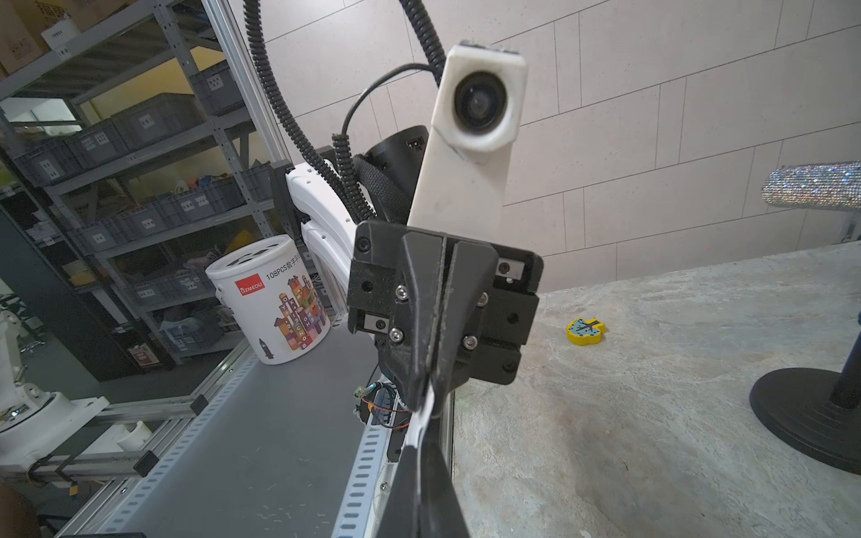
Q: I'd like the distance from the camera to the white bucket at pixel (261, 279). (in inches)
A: 23.6 in
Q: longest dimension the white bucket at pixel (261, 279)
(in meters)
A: 0.263 m
